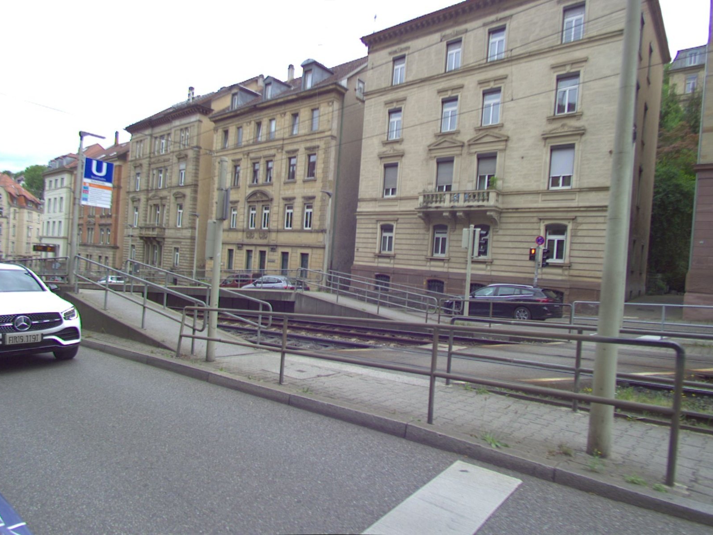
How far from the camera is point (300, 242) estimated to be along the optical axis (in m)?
32.1

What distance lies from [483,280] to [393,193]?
8.01m

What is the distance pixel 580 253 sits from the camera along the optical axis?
20776 mm

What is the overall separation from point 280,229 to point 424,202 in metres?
12.7

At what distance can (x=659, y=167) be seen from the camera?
31.9 metres

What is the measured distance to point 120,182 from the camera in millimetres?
52270

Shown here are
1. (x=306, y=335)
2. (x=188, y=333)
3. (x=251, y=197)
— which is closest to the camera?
(x=188, y=333)

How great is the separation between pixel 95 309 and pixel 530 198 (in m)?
19.6

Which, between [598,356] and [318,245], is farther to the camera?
[318,245]

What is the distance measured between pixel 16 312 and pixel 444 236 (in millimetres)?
21038

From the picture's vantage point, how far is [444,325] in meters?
14.6

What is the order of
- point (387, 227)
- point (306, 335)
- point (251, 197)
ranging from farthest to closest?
1. point (251, 197)
2. point (387, 227)
3. point (306, 335)

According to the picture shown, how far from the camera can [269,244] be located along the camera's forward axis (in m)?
34.2

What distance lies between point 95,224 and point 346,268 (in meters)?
40.4

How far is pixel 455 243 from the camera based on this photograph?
2458 cm

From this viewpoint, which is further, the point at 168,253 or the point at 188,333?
the point at 168,253

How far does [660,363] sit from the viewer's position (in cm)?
834

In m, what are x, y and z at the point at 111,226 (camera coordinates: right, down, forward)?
(-29.68, -4.84, 52.29)

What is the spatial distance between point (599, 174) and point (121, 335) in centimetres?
2023

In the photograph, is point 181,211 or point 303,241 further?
point 181,211

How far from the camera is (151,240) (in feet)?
147

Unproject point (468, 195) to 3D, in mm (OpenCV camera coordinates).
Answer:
(5783, -3599, 23356)

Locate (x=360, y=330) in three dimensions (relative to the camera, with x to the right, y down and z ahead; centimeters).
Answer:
(12, 189, 1373)
